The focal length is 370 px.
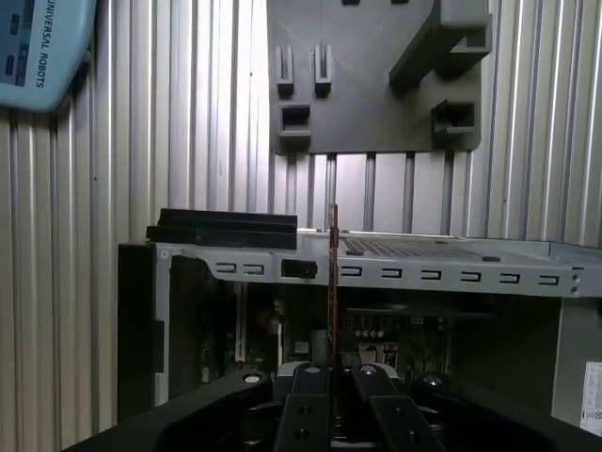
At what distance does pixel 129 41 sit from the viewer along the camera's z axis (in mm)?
357

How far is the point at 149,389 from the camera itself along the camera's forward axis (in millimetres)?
213

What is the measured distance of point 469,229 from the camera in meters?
0.37

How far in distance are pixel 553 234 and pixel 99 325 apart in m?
0.47

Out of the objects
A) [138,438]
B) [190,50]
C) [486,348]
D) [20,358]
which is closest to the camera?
[138,438]

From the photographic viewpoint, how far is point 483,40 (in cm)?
32.2

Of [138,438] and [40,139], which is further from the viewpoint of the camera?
[40,139]

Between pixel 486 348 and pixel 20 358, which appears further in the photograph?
pixel 20 358

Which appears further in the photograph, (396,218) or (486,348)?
(396,218)

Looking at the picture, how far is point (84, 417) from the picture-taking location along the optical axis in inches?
15.30

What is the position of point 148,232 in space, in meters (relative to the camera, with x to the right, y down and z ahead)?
(-0.090, 0.001, 0.218)

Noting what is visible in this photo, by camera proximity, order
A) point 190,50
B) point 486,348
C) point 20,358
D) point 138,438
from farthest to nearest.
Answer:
point 20,358
point 190,50
point 486,348
point 138,438

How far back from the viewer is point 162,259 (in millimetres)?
209

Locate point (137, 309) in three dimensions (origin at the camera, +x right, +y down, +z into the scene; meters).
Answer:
(-0.092, 0.045, 0.209)

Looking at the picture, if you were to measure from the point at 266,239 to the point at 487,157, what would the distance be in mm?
267

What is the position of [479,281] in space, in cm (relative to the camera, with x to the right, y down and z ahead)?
(9.9, 2.8, 20.6)

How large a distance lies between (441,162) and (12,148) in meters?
0.43

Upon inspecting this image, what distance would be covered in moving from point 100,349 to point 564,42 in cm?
56.0

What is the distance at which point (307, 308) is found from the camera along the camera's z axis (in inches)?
14.50

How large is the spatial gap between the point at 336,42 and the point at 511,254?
9.67 inches

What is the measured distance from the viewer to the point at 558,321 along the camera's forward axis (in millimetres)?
225

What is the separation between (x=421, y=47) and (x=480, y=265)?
0.537 ft

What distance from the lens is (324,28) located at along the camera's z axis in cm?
35.2
